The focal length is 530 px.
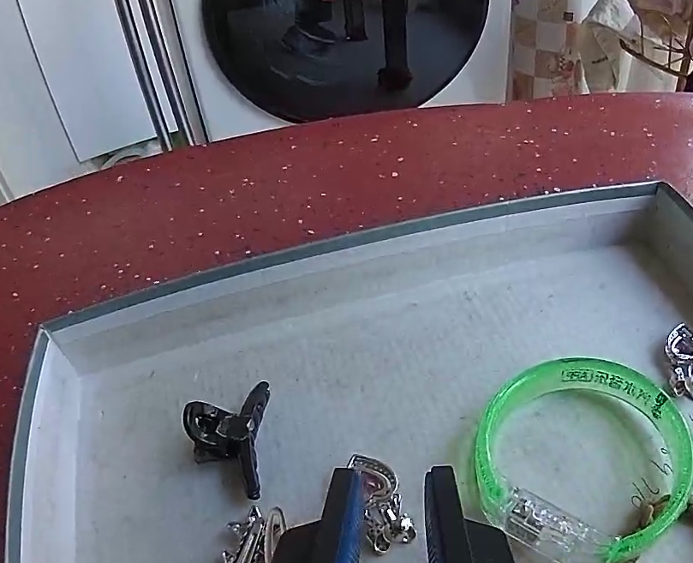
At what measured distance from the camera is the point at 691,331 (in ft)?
0.622

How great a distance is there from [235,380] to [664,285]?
196mm

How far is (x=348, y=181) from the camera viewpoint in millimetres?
301

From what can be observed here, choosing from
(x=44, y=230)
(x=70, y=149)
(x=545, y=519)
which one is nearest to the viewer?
(x=545, y=519)

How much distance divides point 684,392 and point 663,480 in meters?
0.040

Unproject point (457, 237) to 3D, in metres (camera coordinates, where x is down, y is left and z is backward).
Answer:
(-0.019, -0.046, -0.219)

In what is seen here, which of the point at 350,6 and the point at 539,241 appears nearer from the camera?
the point at 539,241

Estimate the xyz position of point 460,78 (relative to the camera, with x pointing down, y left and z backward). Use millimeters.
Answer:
(-405, -214, -972)

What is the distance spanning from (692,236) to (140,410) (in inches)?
9.96

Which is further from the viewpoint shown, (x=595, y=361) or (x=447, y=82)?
(x=447, y=82)

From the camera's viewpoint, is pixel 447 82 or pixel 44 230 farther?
pixel 447 82

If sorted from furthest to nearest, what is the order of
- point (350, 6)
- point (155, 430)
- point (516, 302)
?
point (350, 6), point (516, 302), point (155, 430)

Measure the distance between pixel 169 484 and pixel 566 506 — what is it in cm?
14.1

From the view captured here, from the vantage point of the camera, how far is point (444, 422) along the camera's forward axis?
0.592 ft

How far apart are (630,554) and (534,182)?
0.211 metres

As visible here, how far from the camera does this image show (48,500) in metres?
0.161

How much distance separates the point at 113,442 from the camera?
0.192m

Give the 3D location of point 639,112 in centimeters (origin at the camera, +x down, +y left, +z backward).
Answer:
(-13.3, -21.4, -33.8)

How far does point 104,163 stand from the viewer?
975 millimetres

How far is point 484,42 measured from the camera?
93.4 centimetres

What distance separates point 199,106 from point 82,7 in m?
0.300

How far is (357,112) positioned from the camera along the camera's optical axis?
3.223 feet

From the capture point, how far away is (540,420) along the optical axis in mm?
175
